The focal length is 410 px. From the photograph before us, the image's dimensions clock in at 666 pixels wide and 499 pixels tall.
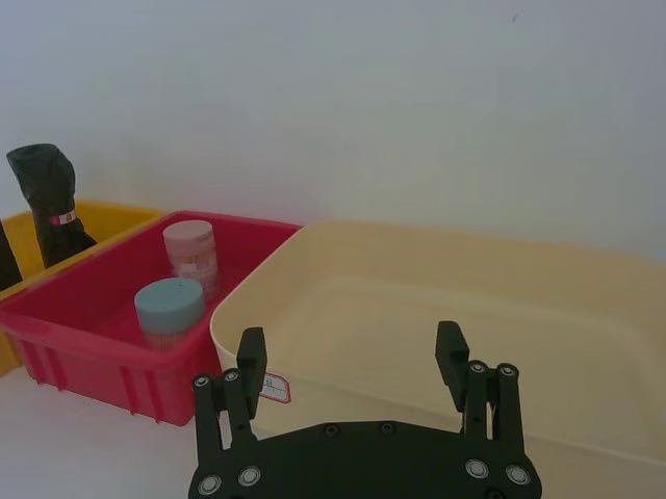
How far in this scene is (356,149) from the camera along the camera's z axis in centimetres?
43.5

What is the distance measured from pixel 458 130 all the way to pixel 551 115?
80 millimetres

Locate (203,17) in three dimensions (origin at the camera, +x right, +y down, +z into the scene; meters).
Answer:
(-0.136, -0.241, 0.420)

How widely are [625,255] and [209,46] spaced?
0.467 metres

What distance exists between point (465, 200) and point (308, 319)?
0.669 feet

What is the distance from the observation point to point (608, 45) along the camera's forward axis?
32.1 cm

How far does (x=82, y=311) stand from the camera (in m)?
0.389

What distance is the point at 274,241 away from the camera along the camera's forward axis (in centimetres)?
48.1

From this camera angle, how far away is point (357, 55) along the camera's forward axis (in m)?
0.390

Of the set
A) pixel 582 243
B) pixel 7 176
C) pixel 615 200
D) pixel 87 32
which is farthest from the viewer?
pixel 7 176

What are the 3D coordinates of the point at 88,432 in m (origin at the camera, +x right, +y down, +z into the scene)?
(-0.185, 0.138, 0.304)

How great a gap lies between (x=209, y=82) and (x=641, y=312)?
0.503 metres

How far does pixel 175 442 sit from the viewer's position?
29.7 cm

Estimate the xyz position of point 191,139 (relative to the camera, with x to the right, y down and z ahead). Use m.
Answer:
(-0.172, -0.132, 0.490)

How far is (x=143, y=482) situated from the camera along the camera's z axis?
10.73 inches

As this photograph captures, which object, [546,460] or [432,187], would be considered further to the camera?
[432,187]

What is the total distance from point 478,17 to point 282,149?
0.231 meters

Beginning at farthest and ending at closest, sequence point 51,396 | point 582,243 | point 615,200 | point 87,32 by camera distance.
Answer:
point 87,32 > point 582,243 > point 615,200 > point 51,396

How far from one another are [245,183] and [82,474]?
326 millimetres

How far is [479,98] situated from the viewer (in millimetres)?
372

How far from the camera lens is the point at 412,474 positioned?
3.94 inches

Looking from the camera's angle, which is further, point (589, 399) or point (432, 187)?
point (432, 187)

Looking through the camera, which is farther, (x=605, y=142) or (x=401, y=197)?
(x=401, y=197)
